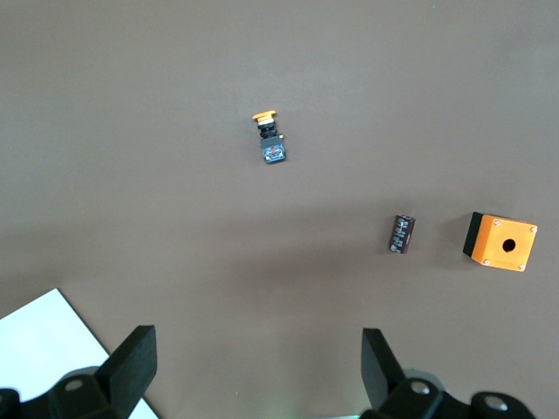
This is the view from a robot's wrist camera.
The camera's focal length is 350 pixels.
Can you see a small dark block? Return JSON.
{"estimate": true}
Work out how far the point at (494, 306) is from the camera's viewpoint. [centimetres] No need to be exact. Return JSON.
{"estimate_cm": 63}
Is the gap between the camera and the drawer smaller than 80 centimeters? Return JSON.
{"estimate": null}
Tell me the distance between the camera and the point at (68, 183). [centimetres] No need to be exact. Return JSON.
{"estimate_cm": 62}
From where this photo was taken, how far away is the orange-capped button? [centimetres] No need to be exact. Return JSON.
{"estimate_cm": 57}
